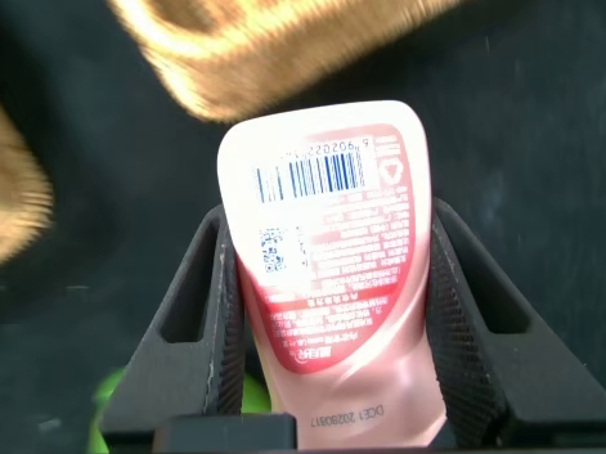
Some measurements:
Find the distance between the pink bottle @ (x=331, y=239) and the camera. Give it in meters. Return JSON.
=> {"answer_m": 0.098}
Calculate the distance from pixel (x=66, y=202) to pixel (x=490, y=89). Give it in meters. Return JSON.
=> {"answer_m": 0.228}
What is the range offset of pixel (x=254, y=116) behind pixel (x=237, y=279)? Give it in meters. Return JSON.
=> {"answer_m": 0.111}
Tell me the distance from the viewpoint to pixel (x=50, y=283). Give it in meters. Return JSON.
=> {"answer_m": 0.195}
Would pixel (x=490, y=89) be farther from the viewpoint than pixel (x=523, y=413)? Return JSON.
=> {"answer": true}
pixel (x=182, y=256) further than 0.1 m from cam
Return JSON.
=> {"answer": true}
Pixel (x=66, y=202) is how far from the camera? Give it in meters. Return JSON.
=> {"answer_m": 0.198}
